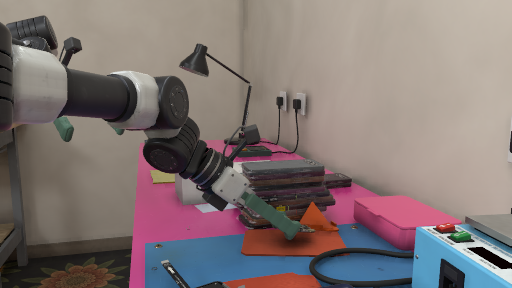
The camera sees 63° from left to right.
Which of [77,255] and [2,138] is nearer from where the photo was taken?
[2,138]

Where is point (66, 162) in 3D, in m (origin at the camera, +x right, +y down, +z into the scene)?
(-1.119, 0.109, 2.485)

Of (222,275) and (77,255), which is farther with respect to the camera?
(77,255)

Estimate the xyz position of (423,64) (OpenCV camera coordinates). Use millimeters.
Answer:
(378, -180, 950)

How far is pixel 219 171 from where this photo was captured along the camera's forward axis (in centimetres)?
67.0

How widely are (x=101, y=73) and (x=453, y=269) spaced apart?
7.673 feet

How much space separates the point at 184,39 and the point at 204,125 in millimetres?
539

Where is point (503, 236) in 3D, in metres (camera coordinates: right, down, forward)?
(0.298, 0.111, 0.506)

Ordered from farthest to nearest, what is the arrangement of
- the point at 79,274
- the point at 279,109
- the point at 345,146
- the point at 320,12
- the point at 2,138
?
1. the point at 79,274
2. the point at 2,138
3. the point at 279,109
4. the point at 320,12
5. the point at 345,146

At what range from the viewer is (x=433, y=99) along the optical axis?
0.922 meters

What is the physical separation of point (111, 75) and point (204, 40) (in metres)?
2.117

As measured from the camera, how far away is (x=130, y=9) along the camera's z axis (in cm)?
244.7

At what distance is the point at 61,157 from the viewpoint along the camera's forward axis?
2.473m

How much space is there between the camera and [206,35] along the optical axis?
8.460 ft

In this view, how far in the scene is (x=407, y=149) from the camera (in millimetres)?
1021

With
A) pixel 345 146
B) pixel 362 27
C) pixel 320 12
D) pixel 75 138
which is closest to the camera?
pixel 362 27

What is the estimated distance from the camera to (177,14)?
8.259 feet

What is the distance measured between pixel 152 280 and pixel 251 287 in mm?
153

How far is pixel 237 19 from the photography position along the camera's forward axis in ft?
8.568

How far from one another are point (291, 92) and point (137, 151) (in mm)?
1196

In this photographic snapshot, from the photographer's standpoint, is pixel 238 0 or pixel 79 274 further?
pixel 238 0

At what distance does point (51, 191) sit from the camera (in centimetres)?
248.8

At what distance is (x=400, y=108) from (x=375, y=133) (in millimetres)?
136
